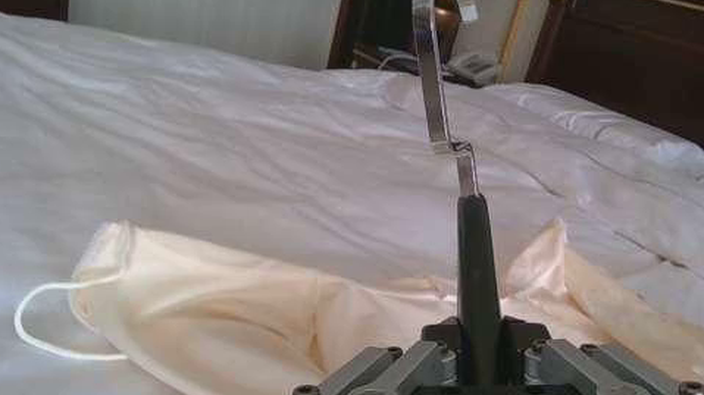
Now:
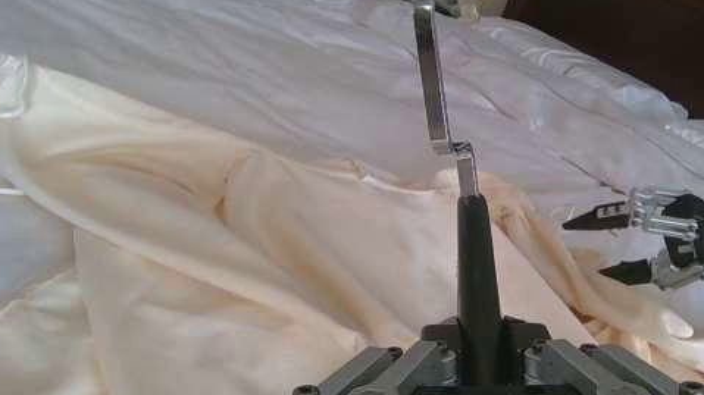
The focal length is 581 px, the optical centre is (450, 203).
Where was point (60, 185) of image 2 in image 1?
[165, 348]
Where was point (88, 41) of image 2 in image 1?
[159, 172]
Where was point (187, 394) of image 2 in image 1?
out of view
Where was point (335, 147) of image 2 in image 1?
[402, 255]
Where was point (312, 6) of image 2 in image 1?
[347, 94]
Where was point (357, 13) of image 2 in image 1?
[390, 96]
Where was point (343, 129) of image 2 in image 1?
[405, 234]
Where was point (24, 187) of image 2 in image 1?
[130, 352]
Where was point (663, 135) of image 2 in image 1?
out of view
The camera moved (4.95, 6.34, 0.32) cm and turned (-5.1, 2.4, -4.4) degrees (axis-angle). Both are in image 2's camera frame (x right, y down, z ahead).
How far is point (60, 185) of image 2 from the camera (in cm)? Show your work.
Match in image 1: (165, 348)
Lens distortion: small
Without the rotation = (165, 348) rotated by (5.1, -2.4, 4.4) degrees = (131, 274)
Disparity in y = 274 − 185 = 89 px
Pixels from centre = 274 − 203 = 71 px
Depth = (focal length × move down − pixels from centre × move ahead) ÷ disparity = (581 × 6.34 − 71 × 0.32) ÷ 89 = (3683.54 − 22.72) ÷ 89 = 3660.82 ÷ 89 = 41.1 cm
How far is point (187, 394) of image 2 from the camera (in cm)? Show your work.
Match in image 1: out of view, so can't triangulate
Depth ≈ 29.5 cm
